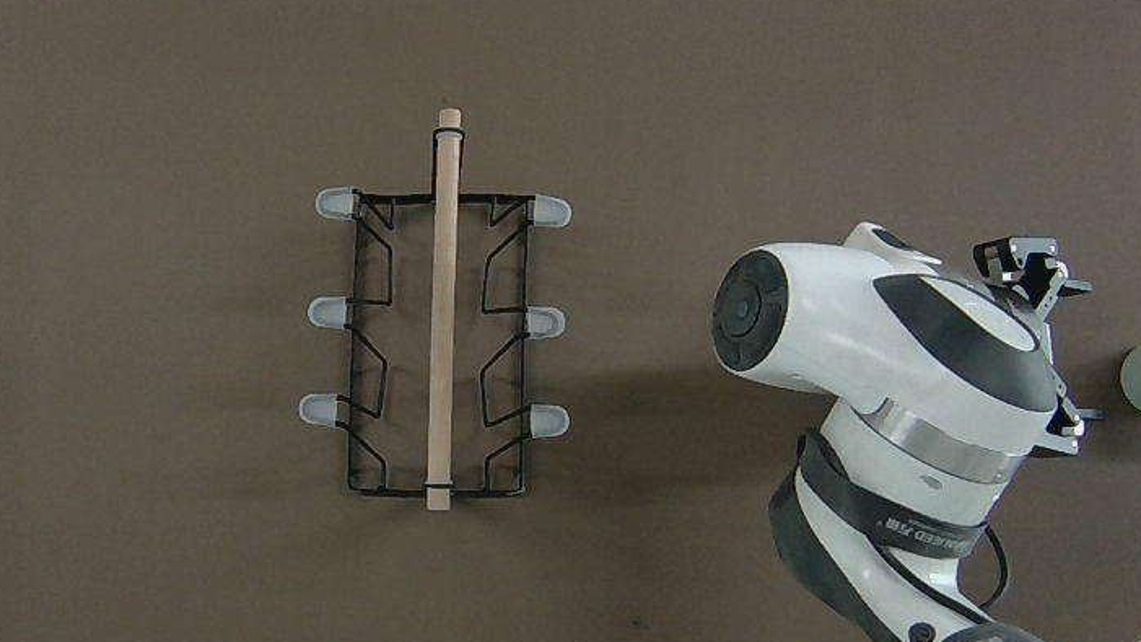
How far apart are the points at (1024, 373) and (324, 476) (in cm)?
48.3
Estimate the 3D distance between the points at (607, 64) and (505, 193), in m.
0.13
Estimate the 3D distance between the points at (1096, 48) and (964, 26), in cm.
10.5
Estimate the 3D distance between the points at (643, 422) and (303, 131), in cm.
34.9
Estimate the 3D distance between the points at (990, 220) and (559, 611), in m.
0.45
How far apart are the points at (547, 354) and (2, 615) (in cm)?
45.4
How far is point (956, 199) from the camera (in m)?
0.87
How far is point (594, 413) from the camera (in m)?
0.85
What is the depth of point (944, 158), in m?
0.88
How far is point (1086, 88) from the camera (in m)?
0.88
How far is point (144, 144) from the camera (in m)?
0.88
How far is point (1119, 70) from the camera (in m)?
0.88
